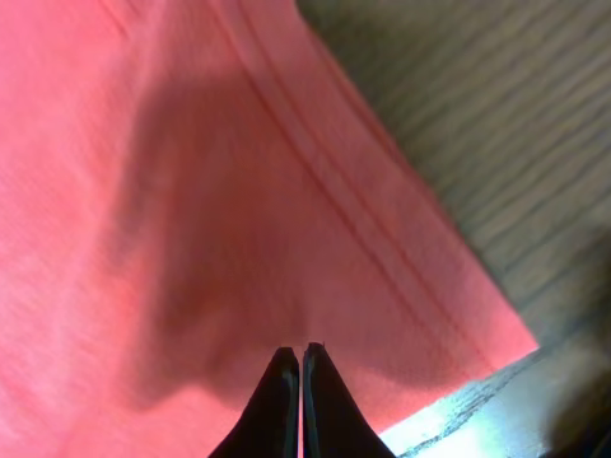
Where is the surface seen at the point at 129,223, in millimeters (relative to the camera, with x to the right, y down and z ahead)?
(-51, -2, 119)

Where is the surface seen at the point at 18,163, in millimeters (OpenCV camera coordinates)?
(-85, -19, 120)

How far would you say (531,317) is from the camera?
0.370 feet

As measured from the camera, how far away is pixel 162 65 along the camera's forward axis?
0.12m

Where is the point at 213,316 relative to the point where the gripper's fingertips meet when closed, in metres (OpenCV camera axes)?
(-0.025, -0.009, 0.025)

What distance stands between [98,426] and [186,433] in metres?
0.03

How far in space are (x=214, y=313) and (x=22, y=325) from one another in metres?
0.06

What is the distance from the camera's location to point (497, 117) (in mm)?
109

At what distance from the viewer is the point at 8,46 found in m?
0.12

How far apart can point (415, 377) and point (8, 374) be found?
123 millimetres

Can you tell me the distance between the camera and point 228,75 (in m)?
0.11

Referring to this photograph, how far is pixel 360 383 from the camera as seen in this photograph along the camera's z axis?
0.385ft

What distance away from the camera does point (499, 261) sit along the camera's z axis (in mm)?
112

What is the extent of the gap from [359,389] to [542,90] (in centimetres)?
9.5

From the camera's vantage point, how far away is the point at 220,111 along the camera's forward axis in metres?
0.12

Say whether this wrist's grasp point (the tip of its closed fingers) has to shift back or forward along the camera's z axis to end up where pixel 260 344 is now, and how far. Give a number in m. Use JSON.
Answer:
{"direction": "forward", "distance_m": 0.024}

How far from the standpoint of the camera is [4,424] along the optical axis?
0.13 metres

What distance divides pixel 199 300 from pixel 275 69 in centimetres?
6.9

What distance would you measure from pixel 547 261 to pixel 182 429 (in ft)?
0.38

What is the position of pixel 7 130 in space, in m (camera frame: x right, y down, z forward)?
(-0.088, -0.029, 0.119)

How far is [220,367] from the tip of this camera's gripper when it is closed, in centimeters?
3.5

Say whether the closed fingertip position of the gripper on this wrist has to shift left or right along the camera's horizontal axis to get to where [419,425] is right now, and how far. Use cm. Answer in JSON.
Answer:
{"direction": "right", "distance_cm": 3.4}
